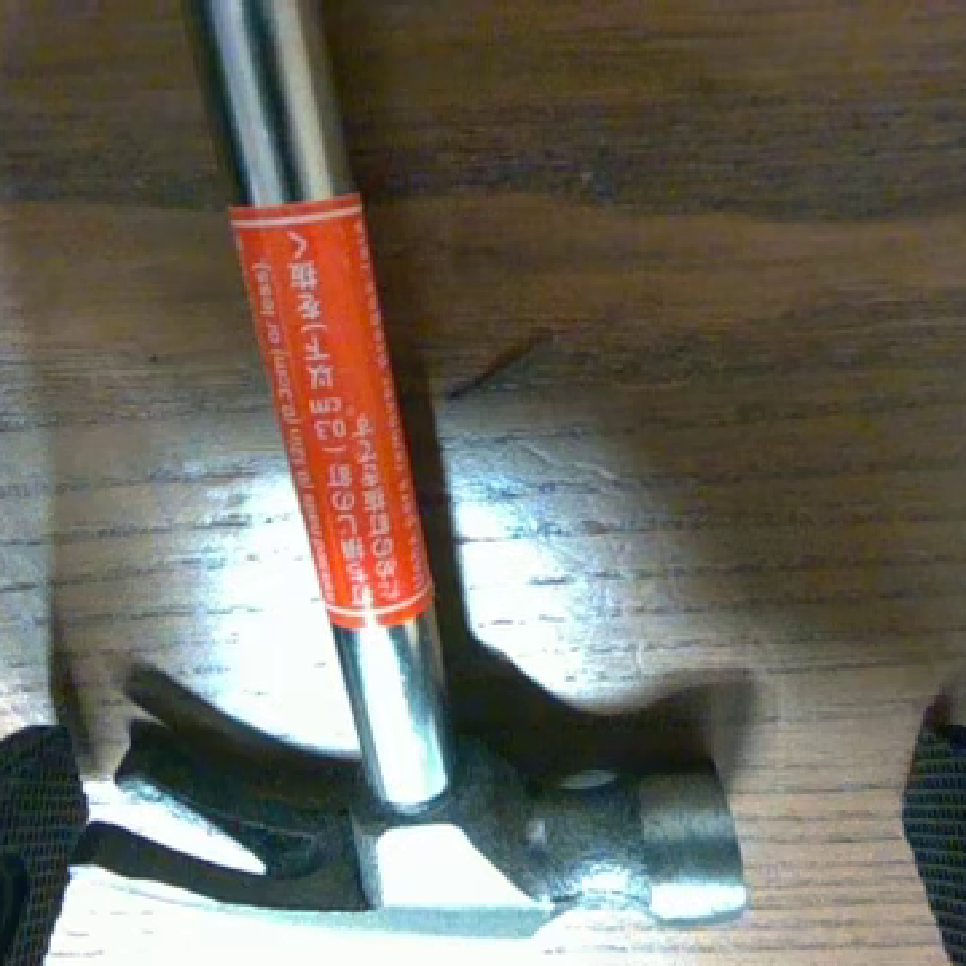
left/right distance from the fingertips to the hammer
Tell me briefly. Estimate: 0.003 meters left.
